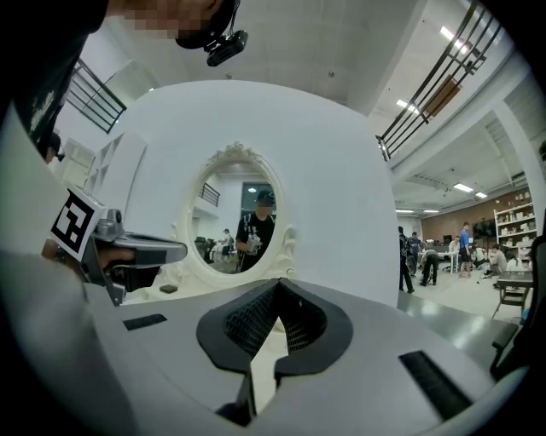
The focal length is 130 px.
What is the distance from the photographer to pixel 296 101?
72.5 centimetres

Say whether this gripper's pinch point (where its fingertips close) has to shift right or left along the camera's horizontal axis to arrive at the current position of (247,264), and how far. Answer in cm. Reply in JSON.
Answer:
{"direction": "left", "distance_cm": 11.9}

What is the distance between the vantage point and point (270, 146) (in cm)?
62.4

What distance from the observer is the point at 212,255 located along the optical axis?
56.1 cm

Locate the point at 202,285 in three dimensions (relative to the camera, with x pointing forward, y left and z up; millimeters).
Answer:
(500, 337, -312)

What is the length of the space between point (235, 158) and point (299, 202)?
15.39 inches

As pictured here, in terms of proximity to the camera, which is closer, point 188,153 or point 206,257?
point 206,257

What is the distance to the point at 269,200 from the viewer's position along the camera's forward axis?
0.59 m

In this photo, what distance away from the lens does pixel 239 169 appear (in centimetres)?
63.3

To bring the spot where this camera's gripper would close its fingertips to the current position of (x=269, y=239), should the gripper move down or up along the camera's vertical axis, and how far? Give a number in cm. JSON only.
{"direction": "down", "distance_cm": 4.3}

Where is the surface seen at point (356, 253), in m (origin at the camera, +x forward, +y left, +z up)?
(0.520, -0.361, -0.164)

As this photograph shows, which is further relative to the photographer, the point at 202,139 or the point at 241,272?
the point at 202,139

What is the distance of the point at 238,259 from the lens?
1.818 feet

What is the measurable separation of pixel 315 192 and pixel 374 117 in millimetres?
5172

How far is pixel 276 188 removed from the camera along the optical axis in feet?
1.87

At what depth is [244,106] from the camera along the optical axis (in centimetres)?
72.0

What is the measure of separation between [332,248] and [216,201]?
1.946 feet

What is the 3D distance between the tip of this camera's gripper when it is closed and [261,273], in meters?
0.43

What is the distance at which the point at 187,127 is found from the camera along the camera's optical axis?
711 mm

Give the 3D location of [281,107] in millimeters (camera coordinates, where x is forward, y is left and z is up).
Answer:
(704, -36, 730)

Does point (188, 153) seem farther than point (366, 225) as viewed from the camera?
Yes

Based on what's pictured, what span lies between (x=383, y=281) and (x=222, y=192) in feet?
3.05

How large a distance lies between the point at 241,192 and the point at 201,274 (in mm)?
425

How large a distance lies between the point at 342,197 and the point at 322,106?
719 mm

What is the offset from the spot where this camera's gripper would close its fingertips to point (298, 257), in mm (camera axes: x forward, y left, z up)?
(409, -96, -114)
